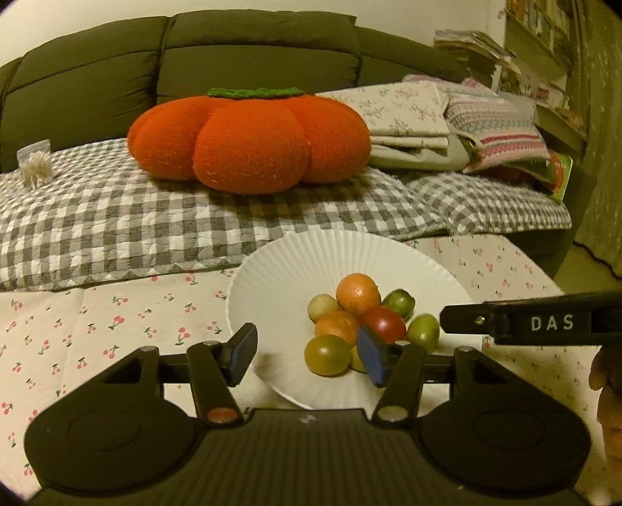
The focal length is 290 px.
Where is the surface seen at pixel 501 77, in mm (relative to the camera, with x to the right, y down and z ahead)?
(1028, -970, 1037)

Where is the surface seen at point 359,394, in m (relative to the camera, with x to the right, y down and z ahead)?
(0.034, 0.087, 0.174)

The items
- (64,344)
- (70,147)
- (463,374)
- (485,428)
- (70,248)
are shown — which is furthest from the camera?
(70,147)

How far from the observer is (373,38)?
0.728 metres

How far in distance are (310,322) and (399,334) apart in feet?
0.247

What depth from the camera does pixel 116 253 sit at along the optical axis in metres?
0.256

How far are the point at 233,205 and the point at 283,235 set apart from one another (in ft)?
0.224

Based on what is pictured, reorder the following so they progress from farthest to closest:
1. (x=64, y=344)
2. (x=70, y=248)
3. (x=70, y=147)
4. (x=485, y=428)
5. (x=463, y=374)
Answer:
1. (x=70, y=147)
2. (x=70, y=248)
3. (x=64, y=344)
4. (x=463, y=374)
5. (x=485, y=428)

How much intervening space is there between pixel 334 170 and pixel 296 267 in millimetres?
134

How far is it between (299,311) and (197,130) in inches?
8.56

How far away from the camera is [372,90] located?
595 mm

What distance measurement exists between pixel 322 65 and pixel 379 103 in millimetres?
264

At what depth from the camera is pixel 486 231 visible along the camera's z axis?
1.341ft

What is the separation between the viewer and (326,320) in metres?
0.213

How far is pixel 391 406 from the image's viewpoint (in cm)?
6.4

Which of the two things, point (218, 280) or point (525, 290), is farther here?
point (525, 290)

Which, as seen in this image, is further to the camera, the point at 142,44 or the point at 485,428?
the point at 142,44

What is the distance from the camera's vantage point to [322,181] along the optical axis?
1.135 ft

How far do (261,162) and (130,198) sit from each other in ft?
0.530

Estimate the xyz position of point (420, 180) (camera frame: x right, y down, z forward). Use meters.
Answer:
(0.227, -0.163, 0.534)

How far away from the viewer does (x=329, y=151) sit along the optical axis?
31.6 centimetres

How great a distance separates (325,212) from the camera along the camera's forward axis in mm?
348
